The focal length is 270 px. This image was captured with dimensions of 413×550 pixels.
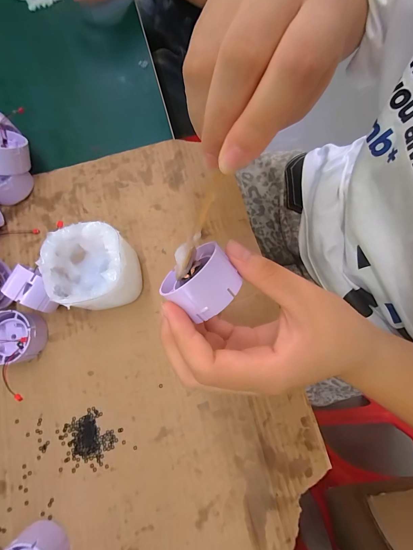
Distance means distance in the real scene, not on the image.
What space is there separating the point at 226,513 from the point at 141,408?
105 millimetres

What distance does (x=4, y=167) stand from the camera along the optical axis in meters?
0.25

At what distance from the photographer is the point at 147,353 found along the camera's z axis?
248mm

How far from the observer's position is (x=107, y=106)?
580 millimetres

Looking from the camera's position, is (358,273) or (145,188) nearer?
(145,188)

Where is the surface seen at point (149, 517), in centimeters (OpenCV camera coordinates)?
(-4.7, 19.5, 22.0)

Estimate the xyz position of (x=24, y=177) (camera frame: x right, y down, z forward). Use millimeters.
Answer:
(-187, -101, 268)

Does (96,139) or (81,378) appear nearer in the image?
(81,378)

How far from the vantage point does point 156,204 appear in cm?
27.9

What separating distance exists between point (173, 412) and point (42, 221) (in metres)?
0.23

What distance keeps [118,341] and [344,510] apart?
387mm

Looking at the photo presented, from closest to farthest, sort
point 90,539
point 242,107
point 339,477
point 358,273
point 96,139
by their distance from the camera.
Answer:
point 242,107, point 90,539, point 358,273, point 339,477, point 96,139

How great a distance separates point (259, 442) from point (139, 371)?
11.9cm

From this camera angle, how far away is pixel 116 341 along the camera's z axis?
251 millimetres

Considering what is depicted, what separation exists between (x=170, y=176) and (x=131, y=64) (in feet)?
1.25

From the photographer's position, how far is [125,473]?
0.23m

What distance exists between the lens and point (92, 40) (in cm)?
42.7

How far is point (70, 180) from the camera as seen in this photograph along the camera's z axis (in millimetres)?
286

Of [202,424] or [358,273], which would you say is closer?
[202,424]

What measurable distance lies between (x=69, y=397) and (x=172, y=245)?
0.17 metres

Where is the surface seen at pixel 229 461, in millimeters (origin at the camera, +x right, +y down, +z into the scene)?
(18, 155, 228)

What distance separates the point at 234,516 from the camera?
0.717ft

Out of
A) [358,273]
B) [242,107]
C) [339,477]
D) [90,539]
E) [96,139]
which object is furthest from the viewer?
[96,139]
